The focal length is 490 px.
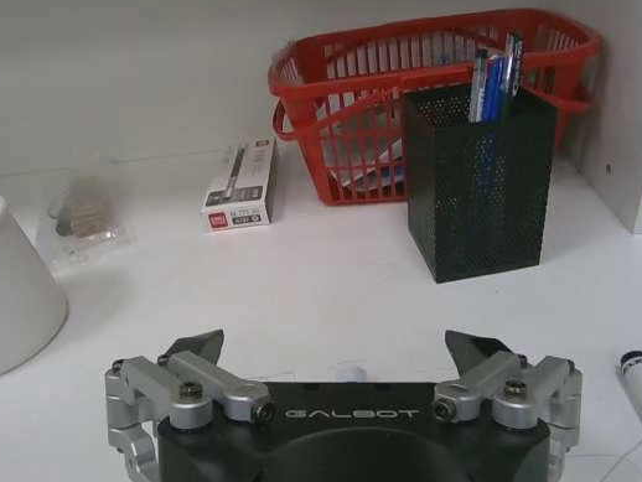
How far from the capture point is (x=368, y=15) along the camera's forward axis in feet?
1.592

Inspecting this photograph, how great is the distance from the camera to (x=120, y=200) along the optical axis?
0.504 metres

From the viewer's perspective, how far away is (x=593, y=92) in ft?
1.246

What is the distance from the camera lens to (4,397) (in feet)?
0.972

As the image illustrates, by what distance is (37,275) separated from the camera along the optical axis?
32.5cm

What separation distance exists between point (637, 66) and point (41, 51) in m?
0.567

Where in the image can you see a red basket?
[423, 76]

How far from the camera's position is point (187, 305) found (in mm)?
347

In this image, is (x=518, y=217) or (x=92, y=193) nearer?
(x=518, y=217)

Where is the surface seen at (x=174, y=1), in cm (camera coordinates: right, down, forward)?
(-15.1, -24.7, 48.8)

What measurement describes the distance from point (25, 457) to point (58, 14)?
1.474ft

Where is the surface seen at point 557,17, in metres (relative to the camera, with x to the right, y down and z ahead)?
(0.203, -0.193, 0.414)

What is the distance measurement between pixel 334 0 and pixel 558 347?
0.384 metres

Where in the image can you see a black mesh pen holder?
(479, 184)

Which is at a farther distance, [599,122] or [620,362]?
[599,122]

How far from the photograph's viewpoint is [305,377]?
0.913 feet

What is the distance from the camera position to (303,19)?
491mm

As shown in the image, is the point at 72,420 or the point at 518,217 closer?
the point at 72,420

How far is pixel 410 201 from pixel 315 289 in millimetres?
96
